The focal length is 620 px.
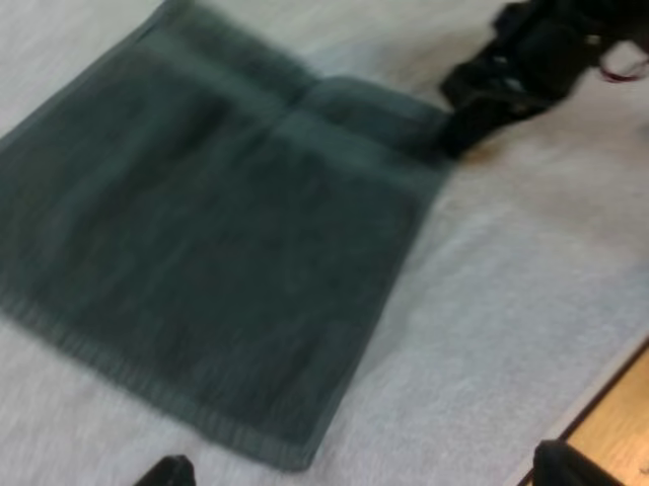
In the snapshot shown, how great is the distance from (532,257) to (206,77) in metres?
0.259

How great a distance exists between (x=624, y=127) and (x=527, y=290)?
178 mm

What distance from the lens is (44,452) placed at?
31.5cm

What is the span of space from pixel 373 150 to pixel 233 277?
5.50 inches

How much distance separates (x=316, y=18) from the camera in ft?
1.609

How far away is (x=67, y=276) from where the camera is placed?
35.4 centimetres

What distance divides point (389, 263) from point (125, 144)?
0.189 m

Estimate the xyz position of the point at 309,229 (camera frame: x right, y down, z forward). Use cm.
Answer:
(-1.7, -1.6, 38.9)

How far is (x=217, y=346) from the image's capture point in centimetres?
34.8

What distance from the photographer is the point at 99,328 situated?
0.342 metres

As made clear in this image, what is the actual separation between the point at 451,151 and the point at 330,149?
0.284 ft

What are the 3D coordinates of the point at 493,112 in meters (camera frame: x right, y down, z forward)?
(0.101, -0.092, 0.402)

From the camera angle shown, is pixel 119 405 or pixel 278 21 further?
pixel 278 21

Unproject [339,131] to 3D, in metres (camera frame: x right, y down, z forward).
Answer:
(0.001, -0.087, 0.437)

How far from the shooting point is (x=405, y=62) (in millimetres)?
494

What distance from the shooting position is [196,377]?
0.338 meters

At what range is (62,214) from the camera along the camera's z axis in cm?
37.4

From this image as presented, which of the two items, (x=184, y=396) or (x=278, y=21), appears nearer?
(x=184, y=396)

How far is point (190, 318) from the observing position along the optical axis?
0.353 metres

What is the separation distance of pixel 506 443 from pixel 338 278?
13.5cm
